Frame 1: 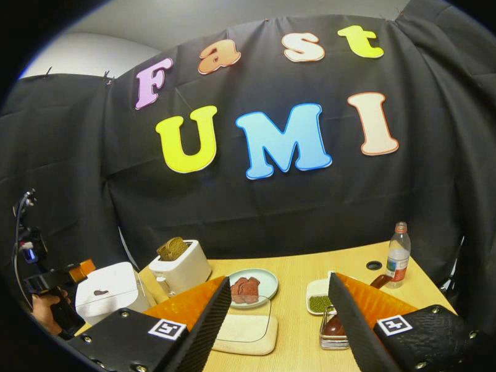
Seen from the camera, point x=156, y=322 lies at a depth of 6.5cm.
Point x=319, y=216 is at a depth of 78.8cm.
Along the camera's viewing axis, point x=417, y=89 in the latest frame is 56.0cm out.
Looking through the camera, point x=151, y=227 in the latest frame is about 95.3cm away.
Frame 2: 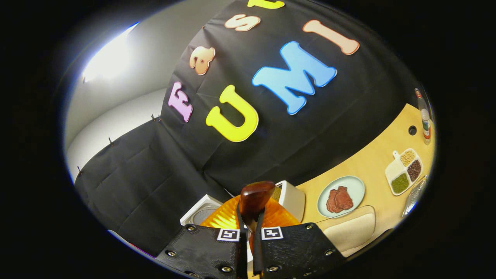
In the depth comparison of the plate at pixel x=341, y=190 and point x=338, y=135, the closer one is the plate at pixel x=341, y=190.
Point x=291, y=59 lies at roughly 45.5cm from the camera.
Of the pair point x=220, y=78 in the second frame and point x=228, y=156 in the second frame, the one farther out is point x=228, y=156 in the second frame.
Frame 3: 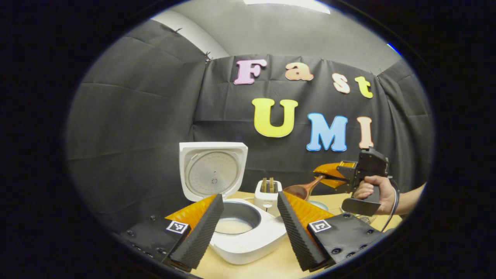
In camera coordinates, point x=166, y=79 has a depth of 67.9cm.
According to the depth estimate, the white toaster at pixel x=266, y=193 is 55.4cm from the camera.
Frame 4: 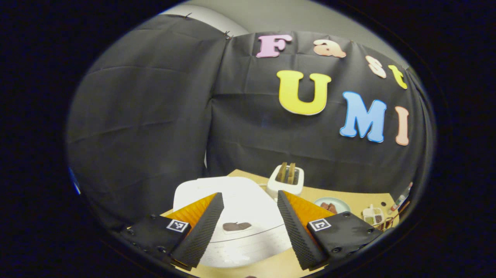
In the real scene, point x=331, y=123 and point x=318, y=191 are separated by 48.3cm, point to point.
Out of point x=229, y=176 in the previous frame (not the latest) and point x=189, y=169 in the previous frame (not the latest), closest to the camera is point x=189, y=169 in the previous frame (not the latest).
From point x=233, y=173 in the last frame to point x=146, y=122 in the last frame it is 69.8cm.
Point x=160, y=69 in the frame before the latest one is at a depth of 58.7cm.
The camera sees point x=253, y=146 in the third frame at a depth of 95.6cm.
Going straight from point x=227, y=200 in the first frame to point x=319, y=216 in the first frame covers 40.6cm.
